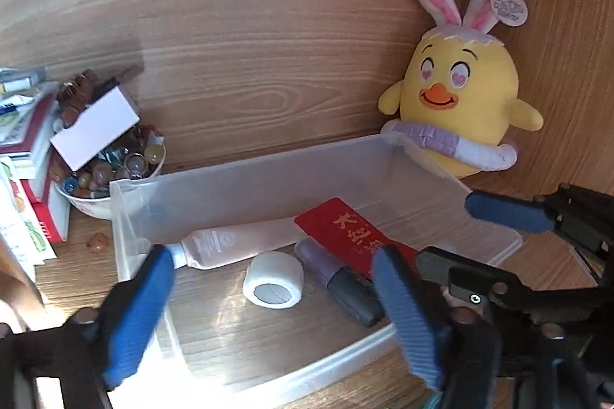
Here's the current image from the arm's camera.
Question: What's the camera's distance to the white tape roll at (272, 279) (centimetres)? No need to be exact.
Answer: 20 cm

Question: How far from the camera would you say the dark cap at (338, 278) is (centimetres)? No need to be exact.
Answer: 23 cm

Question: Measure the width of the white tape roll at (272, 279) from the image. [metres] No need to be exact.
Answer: 0.04 m

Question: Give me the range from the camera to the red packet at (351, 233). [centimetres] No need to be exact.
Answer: 27 cm

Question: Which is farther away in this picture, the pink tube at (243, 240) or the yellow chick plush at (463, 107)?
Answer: the yellow chick plush

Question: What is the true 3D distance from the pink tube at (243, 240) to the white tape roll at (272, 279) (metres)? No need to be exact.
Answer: 0.06 m

